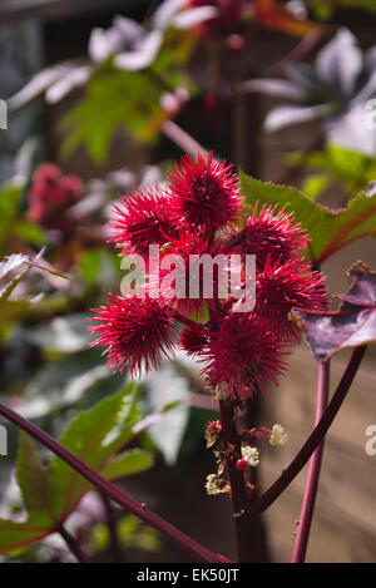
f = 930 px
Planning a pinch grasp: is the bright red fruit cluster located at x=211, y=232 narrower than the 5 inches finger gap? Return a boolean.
True
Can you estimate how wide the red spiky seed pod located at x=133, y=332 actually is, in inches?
1.0 inches.
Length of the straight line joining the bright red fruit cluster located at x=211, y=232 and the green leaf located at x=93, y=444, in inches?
4.1 inches.
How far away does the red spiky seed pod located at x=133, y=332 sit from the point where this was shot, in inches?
10.7 inches.
